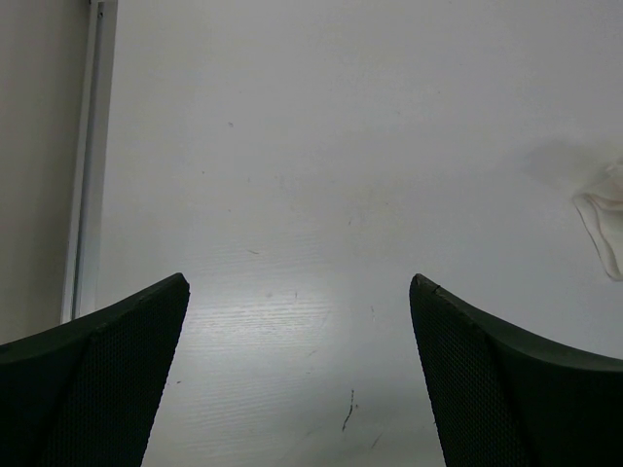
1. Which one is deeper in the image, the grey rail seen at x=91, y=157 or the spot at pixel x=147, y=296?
The grey rail seen at x=91, y=157.
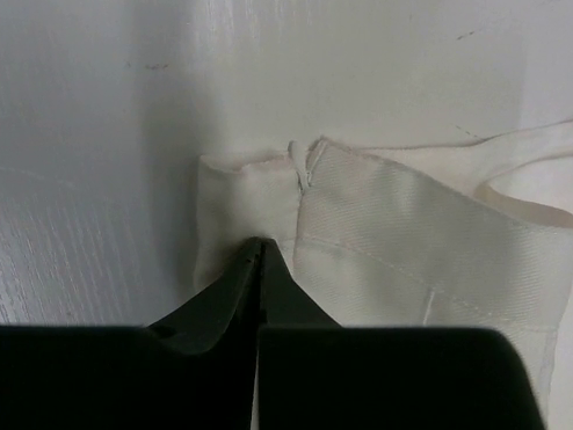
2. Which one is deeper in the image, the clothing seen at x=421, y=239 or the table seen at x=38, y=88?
The clothing.
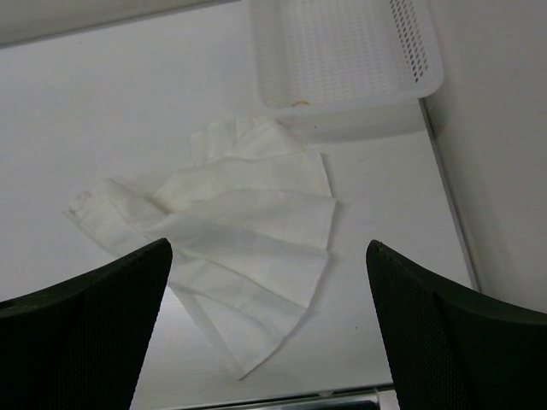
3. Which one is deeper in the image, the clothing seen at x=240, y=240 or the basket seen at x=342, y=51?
The basket.
